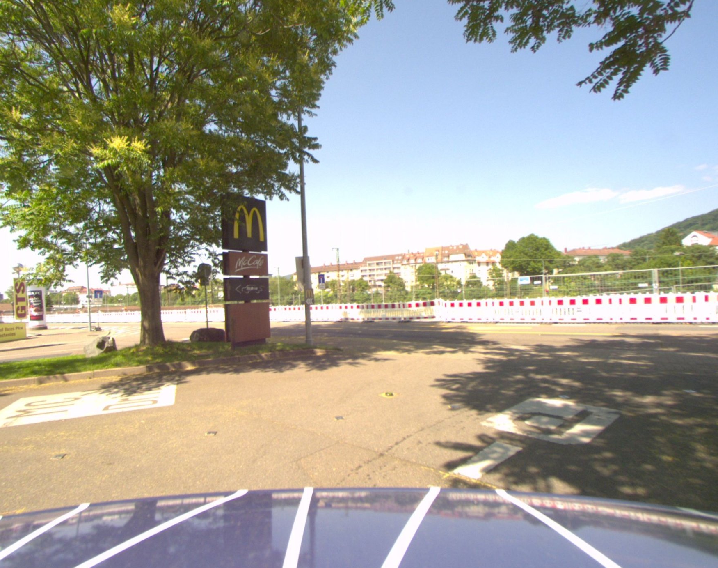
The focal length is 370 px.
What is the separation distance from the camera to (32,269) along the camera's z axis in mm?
9670

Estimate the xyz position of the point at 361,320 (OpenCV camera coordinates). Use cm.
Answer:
(-9, 210, 2119)

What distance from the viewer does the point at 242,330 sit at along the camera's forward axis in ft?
33.2

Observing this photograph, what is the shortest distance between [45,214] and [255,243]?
17.5 feet

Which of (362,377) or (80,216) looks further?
(80,216)

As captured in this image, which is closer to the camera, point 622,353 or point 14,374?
point 14,374

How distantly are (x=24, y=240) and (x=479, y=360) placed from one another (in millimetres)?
14077

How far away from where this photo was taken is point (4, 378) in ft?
22.3

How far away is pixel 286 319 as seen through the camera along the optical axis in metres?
24.1

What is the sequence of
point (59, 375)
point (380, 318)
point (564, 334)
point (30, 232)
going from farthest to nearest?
point (380, 318) → point (564, 334) → point (30, 232) → point (59, 375)

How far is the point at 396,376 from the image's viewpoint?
7277 mm

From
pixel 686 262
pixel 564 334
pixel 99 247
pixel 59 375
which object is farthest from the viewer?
pixel 686 262

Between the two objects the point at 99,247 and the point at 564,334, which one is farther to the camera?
the point at 564,334

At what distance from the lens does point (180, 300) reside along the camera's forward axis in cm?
1045

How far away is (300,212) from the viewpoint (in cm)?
1076

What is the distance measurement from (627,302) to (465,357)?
8.98 m

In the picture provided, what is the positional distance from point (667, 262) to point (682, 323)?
9288cm

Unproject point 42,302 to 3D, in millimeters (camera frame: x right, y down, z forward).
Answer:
(-26833, 1554, 28049)

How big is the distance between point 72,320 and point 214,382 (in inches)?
1776

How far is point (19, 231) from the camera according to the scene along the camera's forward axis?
27.9 feet

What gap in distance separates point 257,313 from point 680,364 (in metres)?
9.71

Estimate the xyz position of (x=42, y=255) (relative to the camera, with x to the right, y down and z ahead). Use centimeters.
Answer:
(-1076, -99, 1133)

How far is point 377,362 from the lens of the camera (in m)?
8.81
